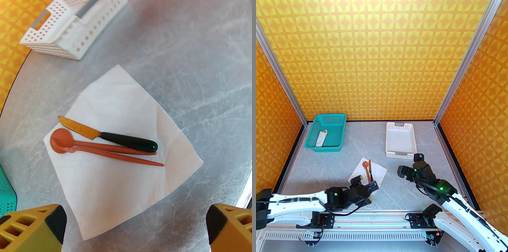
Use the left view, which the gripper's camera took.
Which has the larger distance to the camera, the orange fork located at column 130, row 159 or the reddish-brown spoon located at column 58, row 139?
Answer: reddish-brown spoon
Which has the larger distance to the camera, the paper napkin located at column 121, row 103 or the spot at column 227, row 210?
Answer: paper napkin located at column 121, row 103
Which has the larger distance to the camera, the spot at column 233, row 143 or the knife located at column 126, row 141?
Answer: knife located at column 126, row 141
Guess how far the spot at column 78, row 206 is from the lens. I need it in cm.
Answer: 21.9
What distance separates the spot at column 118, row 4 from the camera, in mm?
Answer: 287
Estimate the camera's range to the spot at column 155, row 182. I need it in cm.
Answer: 18.1
